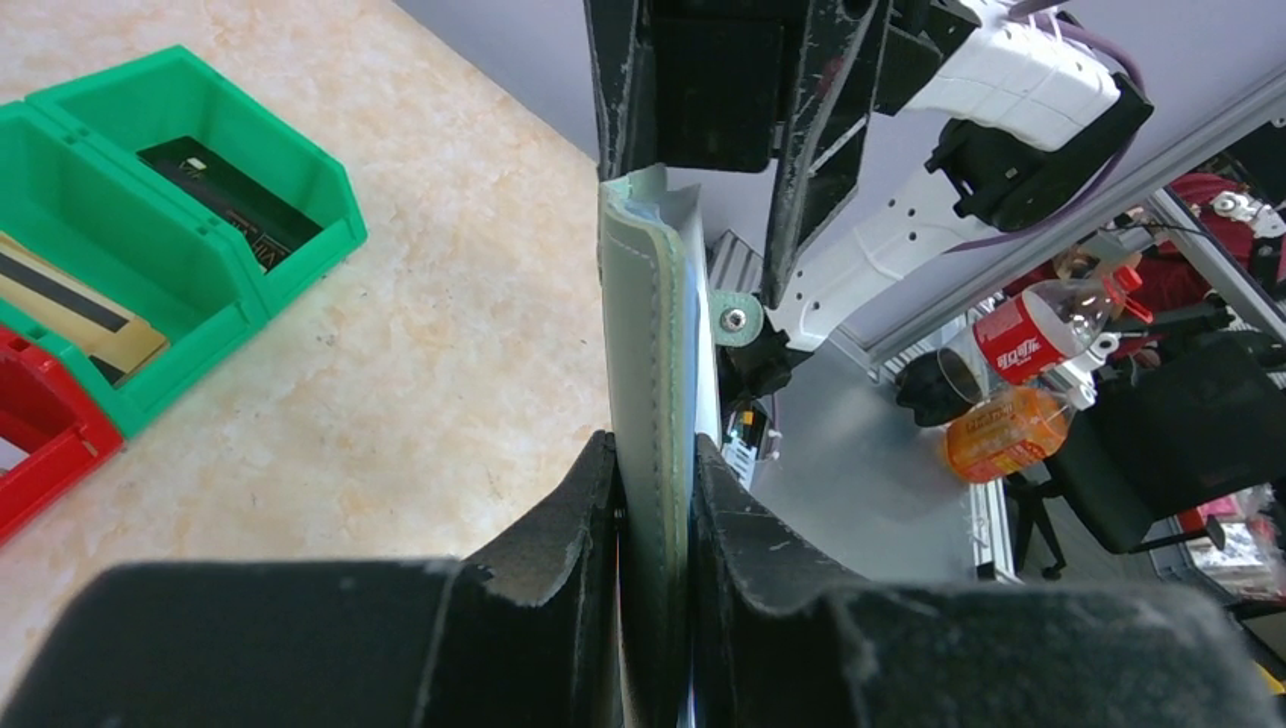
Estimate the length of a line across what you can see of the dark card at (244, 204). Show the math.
Physical size ≈ 13.0 cm
Edges: (172, 139), (294, 250)
Size in pixels = √((294 − 172)² + (250 − 139)²) = 165 px
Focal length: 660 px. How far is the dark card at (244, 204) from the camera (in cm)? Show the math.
Depth = focal length × physical size / size in pixels = 660 × 13.0 / 165 = 52.0 cm
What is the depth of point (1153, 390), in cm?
247.7
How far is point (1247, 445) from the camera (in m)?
2.285
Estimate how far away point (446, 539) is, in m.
0.492
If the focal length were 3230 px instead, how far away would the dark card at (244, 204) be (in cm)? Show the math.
Depth = focal length × physical size / size in pixels = 3230 × 13.0 / 165 = 254.5 cm
